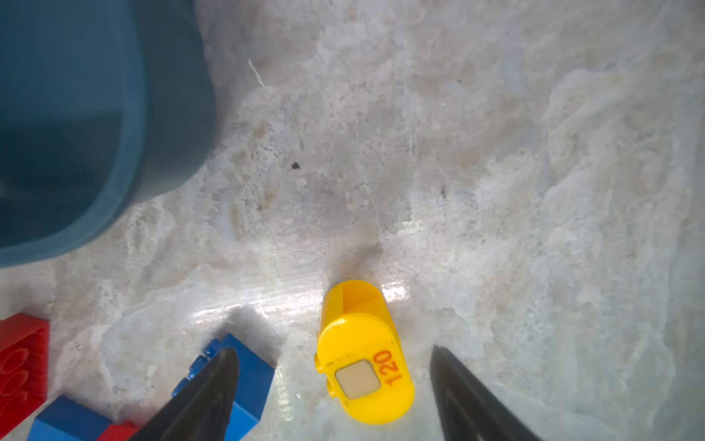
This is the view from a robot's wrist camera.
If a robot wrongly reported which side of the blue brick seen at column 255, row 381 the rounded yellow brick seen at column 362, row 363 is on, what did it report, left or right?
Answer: left
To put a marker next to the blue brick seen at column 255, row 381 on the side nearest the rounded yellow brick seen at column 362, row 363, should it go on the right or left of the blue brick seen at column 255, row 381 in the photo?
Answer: right
